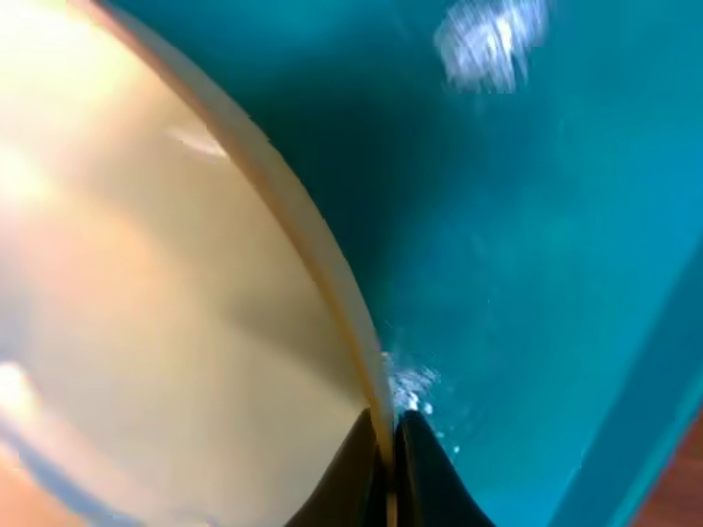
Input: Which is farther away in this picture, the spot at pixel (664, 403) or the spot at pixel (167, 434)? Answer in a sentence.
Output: Between the spot at pixel (664, 403) and the spot at pixel (167, 434), the greater distance from the camera belongs to the spot at pixel (664, 403).
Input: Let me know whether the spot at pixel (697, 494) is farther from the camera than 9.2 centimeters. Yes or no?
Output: yes
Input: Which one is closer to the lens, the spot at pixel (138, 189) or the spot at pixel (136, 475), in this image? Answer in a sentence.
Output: Of the spot at pixel (138, 189) and the spot at pixel (136, 475), the lower depth value goes to the spot at pixel (138, 189).
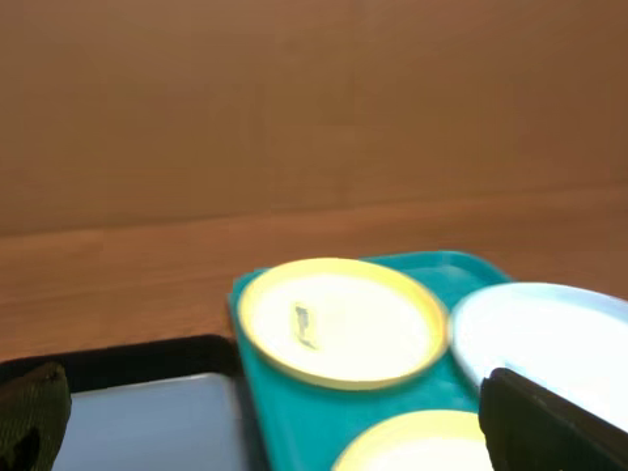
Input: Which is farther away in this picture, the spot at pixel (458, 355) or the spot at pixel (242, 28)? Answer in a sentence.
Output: Between the spot at pixel (458, 355) and the spot at pixel (242, 28), the greater distance from the camera belongs to the spot at pixel (242, 28).
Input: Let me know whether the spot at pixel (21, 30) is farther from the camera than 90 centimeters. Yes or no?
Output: no
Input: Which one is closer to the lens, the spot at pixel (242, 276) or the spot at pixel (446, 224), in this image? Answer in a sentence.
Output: Of the spot at pixel (242, 276) and the spot at pixel (446, 224), the lower depth value goes to the spot at pixel (242, 276).
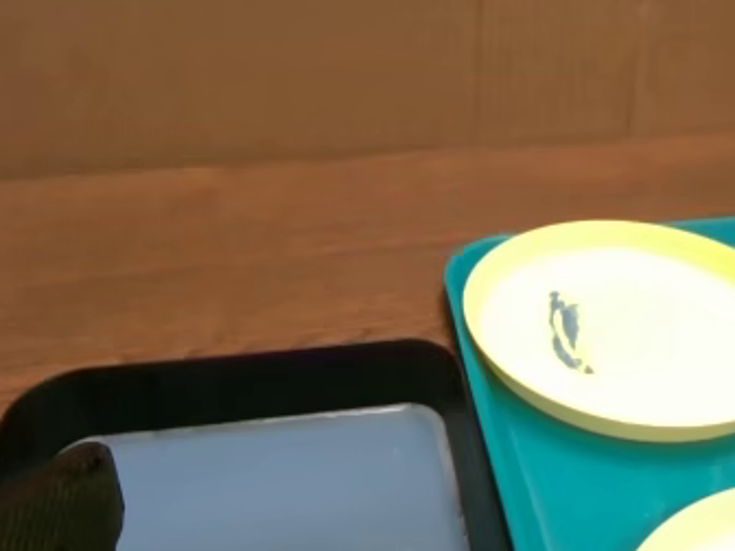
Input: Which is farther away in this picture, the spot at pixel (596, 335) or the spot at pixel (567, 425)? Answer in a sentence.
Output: Between the spot at pixel (596, 335) and the spot at pixel (567, 425), the greater distance from the camera belongs to the spot at pixel (596, 335).
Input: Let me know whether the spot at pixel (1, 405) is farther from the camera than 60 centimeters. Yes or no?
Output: no
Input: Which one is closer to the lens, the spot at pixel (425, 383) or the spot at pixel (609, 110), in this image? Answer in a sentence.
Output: Of the spot at pixel (425, 383) and the spot at pixel (609, 110), the lower depth value goes to the spot at pixel (425, 383).
